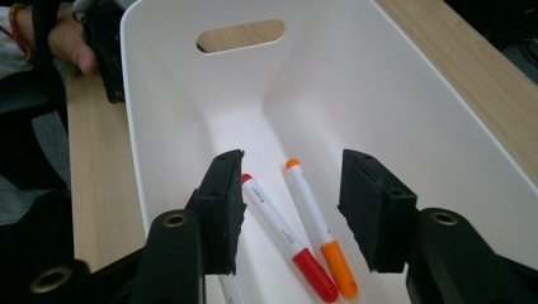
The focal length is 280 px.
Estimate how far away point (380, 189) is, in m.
0.08
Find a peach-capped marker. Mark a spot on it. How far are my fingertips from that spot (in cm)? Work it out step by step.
Where the fingertips would meet: at (290, 168), depth ≈ 11.2 cm
Peach-capped marker: at (324, 242), depth ≈ 24.4 cm
Ahead = object depth − fingertip depth = 24.4 − 11.2 = 13.2 cm
Right of the fingertips ≈ 4.0 cm
Down from the fingertips ≈ 7.4 cm
Straight-line distance = √(ahead² + right² + down²) = √(13.2² + 4.0² + 7.4²) = 15.7 cm
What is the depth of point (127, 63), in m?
0.16
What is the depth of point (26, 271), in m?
0.29
